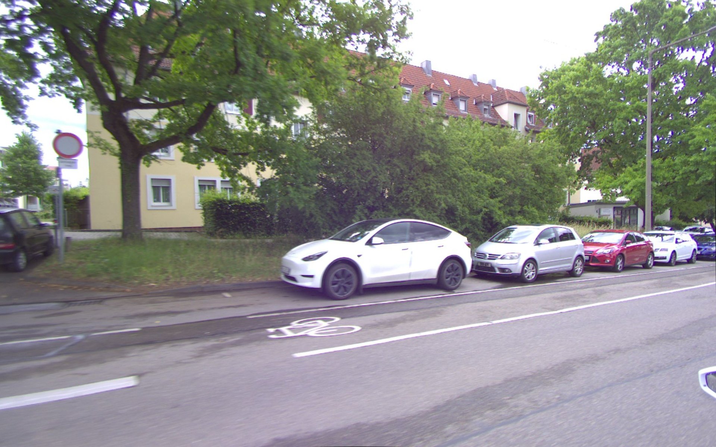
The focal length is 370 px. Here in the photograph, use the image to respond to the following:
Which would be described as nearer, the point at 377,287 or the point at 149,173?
the point at 377,287

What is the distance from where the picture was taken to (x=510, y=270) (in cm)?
996

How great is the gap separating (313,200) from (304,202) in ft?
4.01

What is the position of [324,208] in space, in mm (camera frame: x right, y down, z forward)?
(-1189, -555, 12198)

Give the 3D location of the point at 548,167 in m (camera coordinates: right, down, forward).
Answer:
(8.03, -2.42, 15.75)

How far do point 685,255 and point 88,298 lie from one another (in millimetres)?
22889

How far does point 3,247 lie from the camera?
26.8ft

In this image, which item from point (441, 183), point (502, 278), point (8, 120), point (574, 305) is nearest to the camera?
point (574, 305)

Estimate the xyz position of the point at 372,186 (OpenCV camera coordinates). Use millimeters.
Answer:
(390, -1249, 11908)

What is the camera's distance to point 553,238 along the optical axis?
1075 cm

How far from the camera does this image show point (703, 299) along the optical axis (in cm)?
797

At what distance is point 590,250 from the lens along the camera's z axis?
12965 millimetres

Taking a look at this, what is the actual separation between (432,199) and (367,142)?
11.2 ft

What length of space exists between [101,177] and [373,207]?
1615 cm

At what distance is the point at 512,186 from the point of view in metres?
15.4

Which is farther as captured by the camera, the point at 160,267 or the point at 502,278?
the point at 502,278

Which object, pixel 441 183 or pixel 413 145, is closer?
pixel 413 145

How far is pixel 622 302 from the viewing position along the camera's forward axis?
7.38 metres

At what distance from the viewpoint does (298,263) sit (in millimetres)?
7166

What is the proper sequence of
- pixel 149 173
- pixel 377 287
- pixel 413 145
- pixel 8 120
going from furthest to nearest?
pixel 149 173 → pixel 8 120 → pixel 413 145 → pixel 377 287

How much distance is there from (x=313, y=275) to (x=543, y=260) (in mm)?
7120

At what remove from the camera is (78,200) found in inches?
900

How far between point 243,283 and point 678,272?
1385cm
